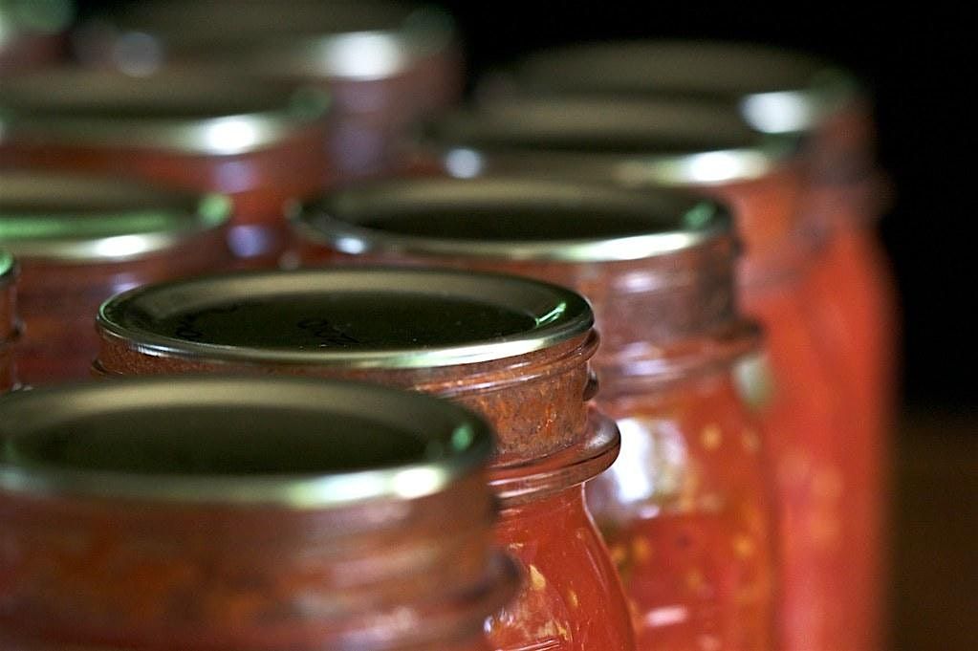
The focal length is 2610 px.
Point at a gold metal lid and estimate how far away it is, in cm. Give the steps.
Pixel: (347, 318)
Edge pixels: (100, 318), (590, 314)
Apparent span = sqrt((590 - 100)^2 + (318 - 314)^2) = 490 px
Physical span: about 6.8 cm
Depth = focal length * physical span / apparent span = 2610 * 6.8 / 490 = 36.2 cm
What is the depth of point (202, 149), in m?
0.505
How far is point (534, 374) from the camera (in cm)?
34.5
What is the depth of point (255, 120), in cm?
51.4
